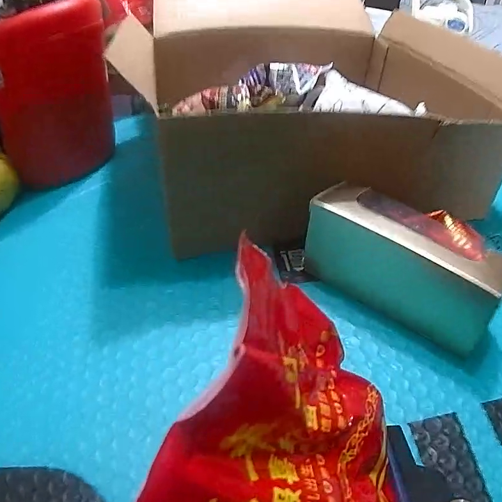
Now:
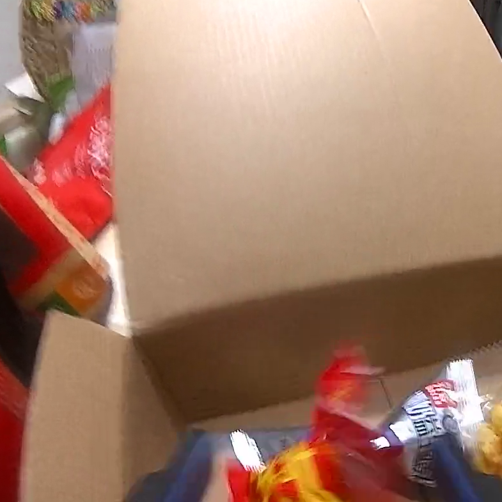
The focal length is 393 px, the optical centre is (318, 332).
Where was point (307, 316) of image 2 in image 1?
[233, 41]
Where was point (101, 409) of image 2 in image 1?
[144, 36]
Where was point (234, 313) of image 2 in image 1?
[201, 33]
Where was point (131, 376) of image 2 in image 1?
[152, 45]
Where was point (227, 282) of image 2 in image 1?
[200, 22]
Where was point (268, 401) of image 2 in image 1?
hidden
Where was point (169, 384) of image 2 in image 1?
[159, 74]
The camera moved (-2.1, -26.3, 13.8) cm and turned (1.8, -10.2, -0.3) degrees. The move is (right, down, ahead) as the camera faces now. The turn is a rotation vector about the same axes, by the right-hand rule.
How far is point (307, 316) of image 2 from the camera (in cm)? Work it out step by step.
Same point in image 1: (233, 41)
Lens distortion: too large to triangulate
Depth ≈ 17.5 cm
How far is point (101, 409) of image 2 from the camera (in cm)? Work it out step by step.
Same point in image 1: (144, 36)
Lens distortion: too large to triangulate
Depth ≈ 12.2 cm
